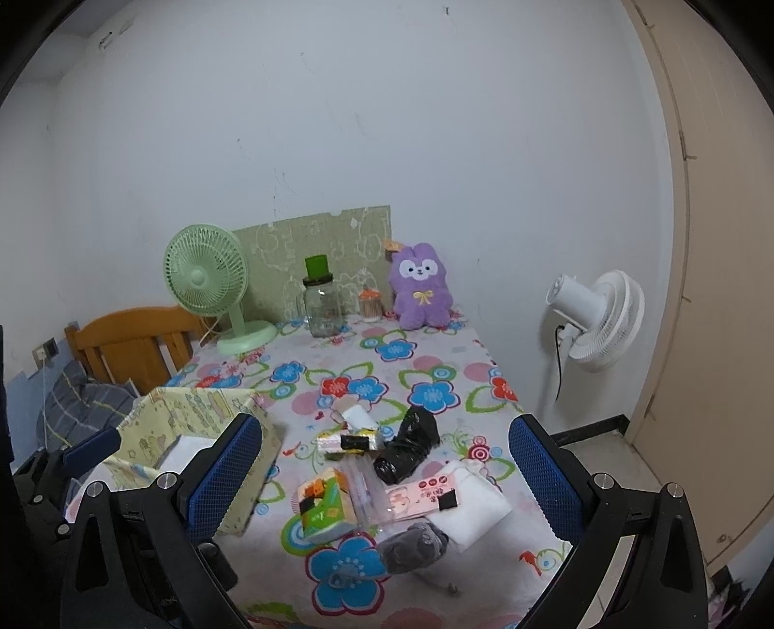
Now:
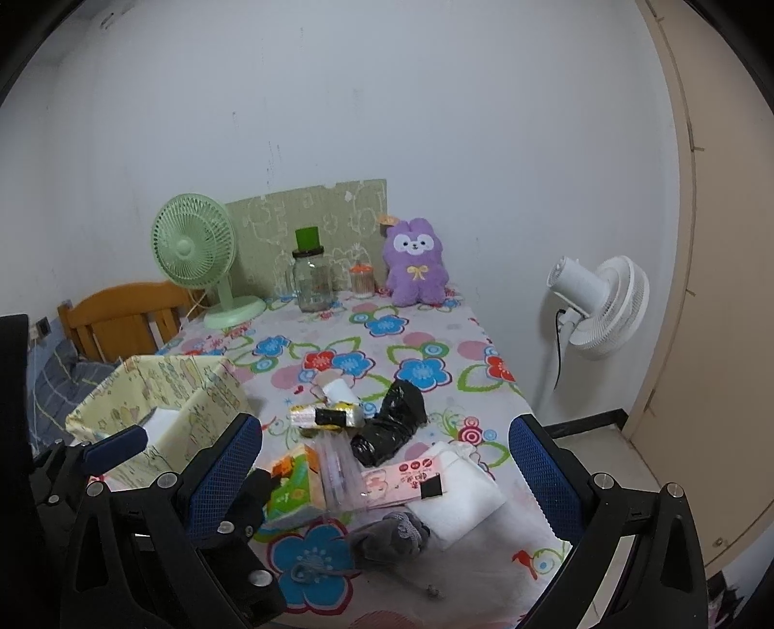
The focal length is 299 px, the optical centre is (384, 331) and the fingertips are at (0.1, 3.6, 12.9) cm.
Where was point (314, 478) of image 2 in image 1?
[345, 497]
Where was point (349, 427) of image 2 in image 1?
[372, 451]
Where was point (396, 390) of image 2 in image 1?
[412, 416]
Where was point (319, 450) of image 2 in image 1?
[346, 472]
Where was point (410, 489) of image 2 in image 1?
[429, 503]
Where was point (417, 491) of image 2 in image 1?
[435, 504]
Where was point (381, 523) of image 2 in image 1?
[408, 533]
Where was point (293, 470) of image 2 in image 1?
[326, 491]
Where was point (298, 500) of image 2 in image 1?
[333, 517]
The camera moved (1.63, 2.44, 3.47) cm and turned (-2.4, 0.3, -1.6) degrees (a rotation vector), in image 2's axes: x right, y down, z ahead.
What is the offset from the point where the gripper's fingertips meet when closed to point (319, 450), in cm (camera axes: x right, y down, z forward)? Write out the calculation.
Same point in image 1: (346, 472)
Lens distortion: too large to triangulate
Estimated depth ≈ 27.4 cm
Right of the camera ≈ -6.5 cm
Down from the camera ≈ 11.8 cm
From the fingertips = (right, down, depth) − fingertips = (-6.5, 11.8, 27.4) − (0.1, 3.6, 12.9) = (-6.6, 8.2, 14.5) cm
Between the fingers? no
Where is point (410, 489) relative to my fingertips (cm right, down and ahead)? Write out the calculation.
Same point in image 1: (429, 503)
Lens distortion: too large to triangulate
Estimated depth ≈ 22.3 cm
Right of the camera ≈ 2.2 cm
Down from the camera ≈ 13.2 cm
From the fingertips = (right, down, depth) − fingertips = (2.2, 13.2, 22.3) − (0.1, 3.6, 12.9) = (2.1, 9.6, 9.4) cm
Between the fingers? no
